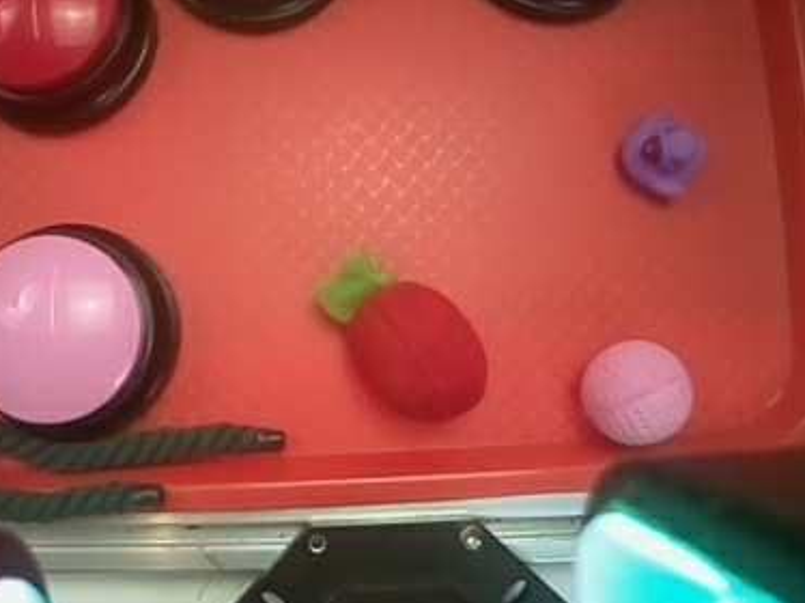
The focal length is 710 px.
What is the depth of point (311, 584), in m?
0.279
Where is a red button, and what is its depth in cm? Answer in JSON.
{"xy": [35, 13], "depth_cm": 26.9}
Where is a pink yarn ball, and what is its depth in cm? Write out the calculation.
Position in the image: (633, 390)
Edge pixels: (589, 417), (685, 369)
Size in the image = √((685 - 589)² + (417 - 369)²) = 107 px
True size ≈ 4.0 cm
Depth = focal length · true size / size in the image = 710 · 4.0 / 107 = 26.5 cm
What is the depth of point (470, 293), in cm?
30.2
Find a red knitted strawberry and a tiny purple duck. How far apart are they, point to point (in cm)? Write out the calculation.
Red knitted strawberry: at (414, 345), depth ≈ 26.1 cm
Tiny purple duck: at (664, 153), depth ≈ 28.1 cm
Offset across the image ≈ 12.8 cm
Depth offset = 28.1 - 26.1 = 2.0 cm
Distance = √(offset across the image² + depth offset²) = √(12.8² + 2.0²) = 13.0 cm
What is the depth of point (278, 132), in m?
0.305
